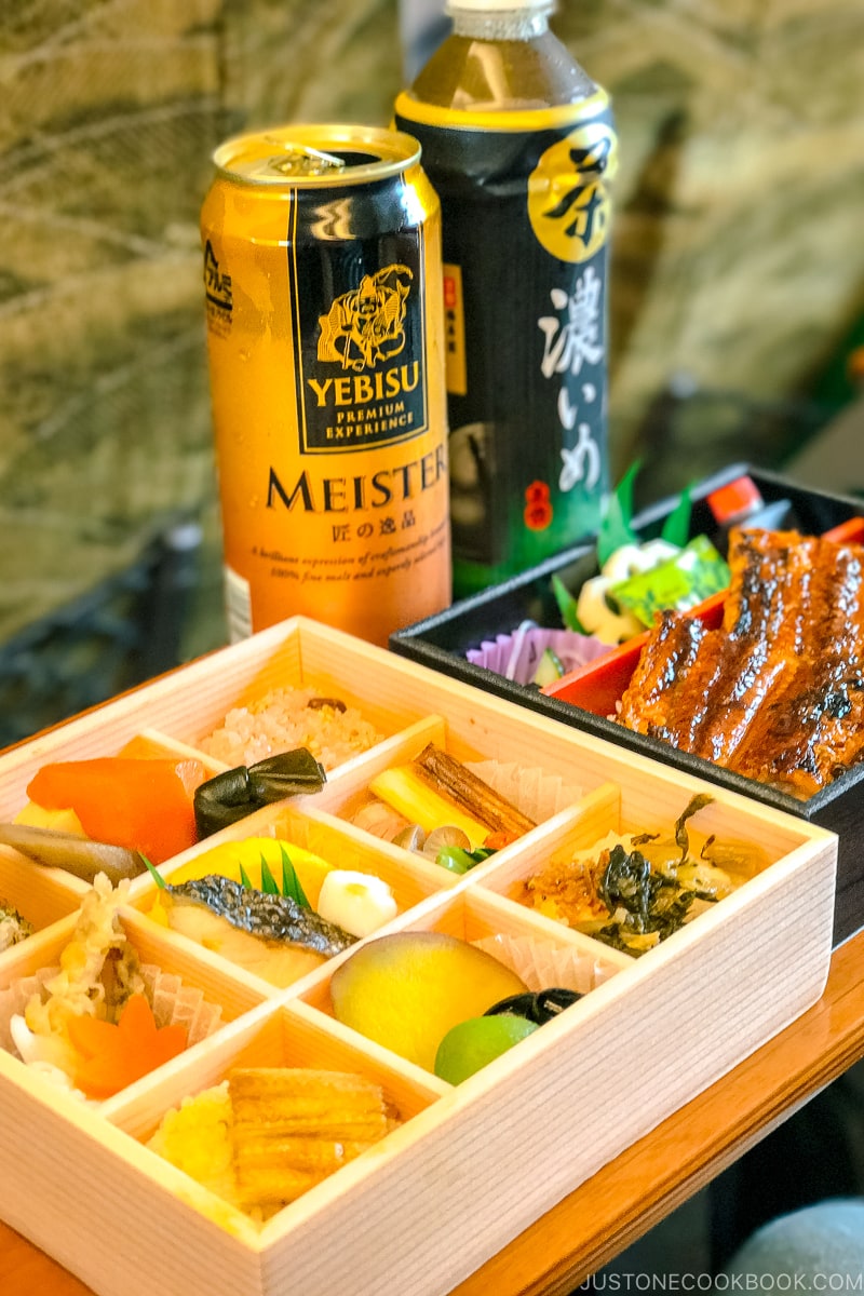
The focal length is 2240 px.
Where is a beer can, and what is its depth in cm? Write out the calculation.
Position in the image: (329, 377)
Endpoints: (313, 129), (341, 626)
Size in the image = √((341 - 313)² + (626 - 129)²) = 498 px
Real size ≈ 13.8 cm
Depth = focal length · real size / size in the image = 2240 · 13.8 / 498 = 62.1 cm
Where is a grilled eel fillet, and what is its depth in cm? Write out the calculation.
Position in the image: (299, 1128)
Endpoints: (233, 1156), (382, 1093)
Size in the image = √((382 - 233)² + (1156 - 1093)²) = 162 px
Real size ≈ 3.5 cm
Depth = focal length · real size / size in the image = 2240 · 3.5 / 162 = 48.4 cm
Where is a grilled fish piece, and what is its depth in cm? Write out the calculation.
Position in the image: (264, 914)
Endpoints: (166, 886), (352, 944)
Size in the image = √((352 - 166)² + (944 - 886)²) = 195 px
Real size ≈ 4.6 cm
Depth = focal length · real size / size in the image = 2240 · 4.6 / 195 = 52.8 cm
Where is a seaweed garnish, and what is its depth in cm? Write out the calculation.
Position in the image: (255, 788)
Endpoints: (194, 812), (319, 763)
Size in the image = √((319 - 194)² + (812 - 763)²) = 134 px
Real size ≈ 3.4 cm
Depth = focal length · real size / size in the image = 2240 · 3.4 / 134 = 56.8 cm
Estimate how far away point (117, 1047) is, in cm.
50.6
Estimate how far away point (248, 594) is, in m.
0.66
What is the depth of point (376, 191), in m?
0.59
